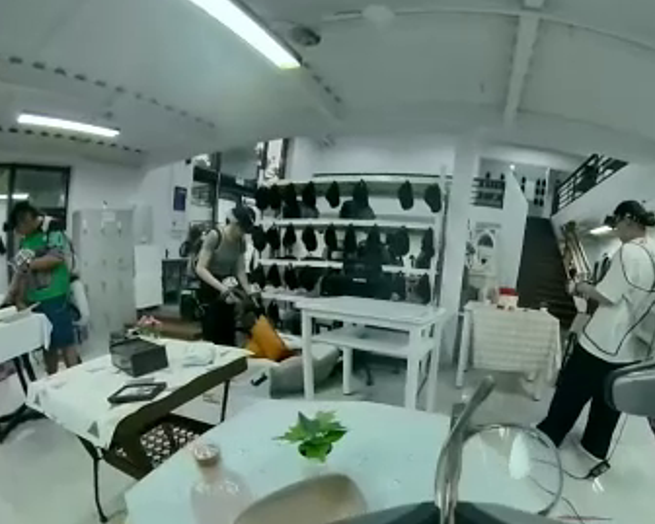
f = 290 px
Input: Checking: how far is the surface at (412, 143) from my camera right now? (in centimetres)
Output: 656.0 centimetres, roughly.
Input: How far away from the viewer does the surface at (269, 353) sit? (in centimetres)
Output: Close to 231.9 centimetres.
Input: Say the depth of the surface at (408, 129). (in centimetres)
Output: I'd say 324.1 centimetres.
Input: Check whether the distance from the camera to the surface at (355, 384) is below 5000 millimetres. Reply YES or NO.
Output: YES
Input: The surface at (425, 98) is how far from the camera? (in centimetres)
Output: Around 304.9 centimetres.
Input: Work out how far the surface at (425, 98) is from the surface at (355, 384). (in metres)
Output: Just about 2.980 metres.
